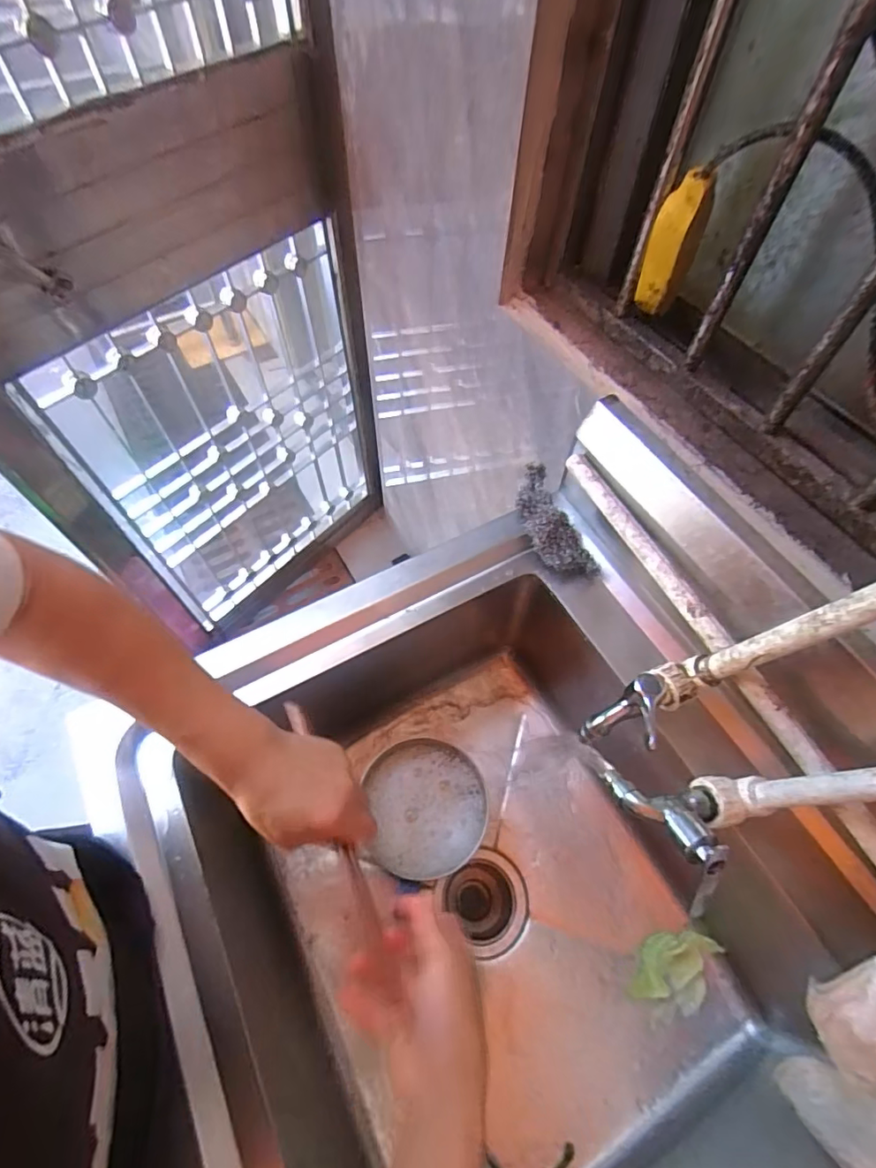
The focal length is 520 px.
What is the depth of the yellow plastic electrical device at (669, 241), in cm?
51.0
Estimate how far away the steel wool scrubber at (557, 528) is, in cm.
58.7
